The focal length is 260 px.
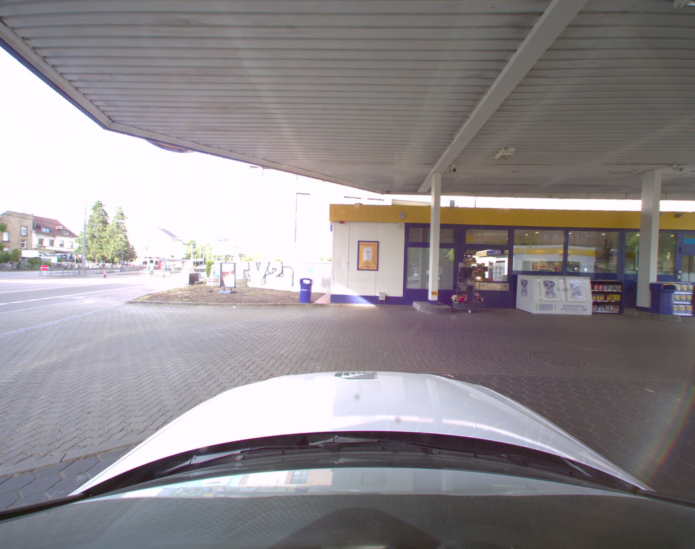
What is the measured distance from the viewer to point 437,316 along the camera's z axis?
757 cm

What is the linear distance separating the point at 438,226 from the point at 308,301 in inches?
207

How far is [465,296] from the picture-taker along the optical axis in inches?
318

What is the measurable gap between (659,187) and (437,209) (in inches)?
355

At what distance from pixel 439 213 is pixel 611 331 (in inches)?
206

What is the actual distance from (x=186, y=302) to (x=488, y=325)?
10813 mm

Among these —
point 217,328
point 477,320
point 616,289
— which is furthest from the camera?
point 616,289

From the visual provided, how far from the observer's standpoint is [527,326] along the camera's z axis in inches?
262

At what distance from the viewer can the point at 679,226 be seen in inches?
351

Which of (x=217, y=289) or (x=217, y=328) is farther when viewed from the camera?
(x=217, y=289)

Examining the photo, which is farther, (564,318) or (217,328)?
(564,318)

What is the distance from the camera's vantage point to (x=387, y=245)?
30.6 ft

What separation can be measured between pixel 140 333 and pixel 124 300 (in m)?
8.23

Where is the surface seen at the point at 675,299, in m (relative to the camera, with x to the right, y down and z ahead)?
(10.64, 0.88, 8.58)

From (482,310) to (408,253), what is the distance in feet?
10.0

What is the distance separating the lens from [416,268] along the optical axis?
9.38 meters

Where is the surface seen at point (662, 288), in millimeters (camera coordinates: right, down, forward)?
(9565, 477, 8014)

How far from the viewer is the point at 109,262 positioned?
71538 mm

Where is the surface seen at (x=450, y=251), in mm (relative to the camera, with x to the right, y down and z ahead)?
(3518, -776, 9321)

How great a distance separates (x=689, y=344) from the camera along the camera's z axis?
5.44 m

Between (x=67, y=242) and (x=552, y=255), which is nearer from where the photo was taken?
(x=552, y=255)

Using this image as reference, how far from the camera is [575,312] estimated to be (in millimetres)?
8229

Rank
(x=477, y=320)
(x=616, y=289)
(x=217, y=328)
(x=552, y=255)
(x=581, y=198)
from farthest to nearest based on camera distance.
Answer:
1. (x=552, y=255)
2. (x=581, y=198)
3. (x=616, y=289)
4. (x=477, y=320)
5. (x=217, y=328)
